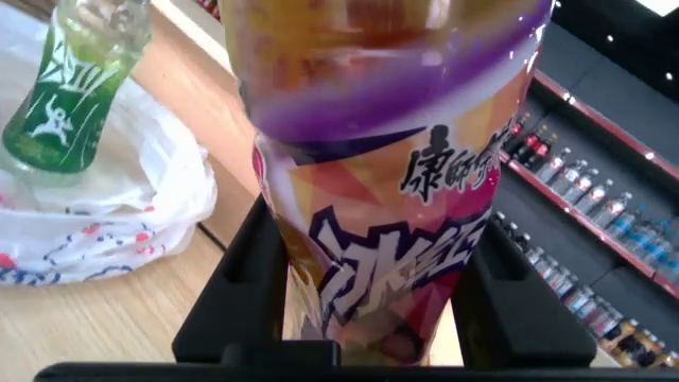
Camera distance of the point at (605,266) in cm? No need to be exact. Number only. 174
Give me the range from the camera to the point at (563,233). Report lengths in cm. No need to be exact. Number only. 178
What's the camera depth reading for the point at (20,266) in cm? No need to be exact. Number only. 22
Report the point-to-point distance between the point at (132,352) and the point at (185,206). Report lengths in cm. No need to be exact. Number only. 11
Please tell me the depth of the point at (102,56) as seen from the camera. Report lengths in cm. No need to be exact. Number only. 27
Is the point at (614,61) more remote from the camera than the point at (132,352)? yes
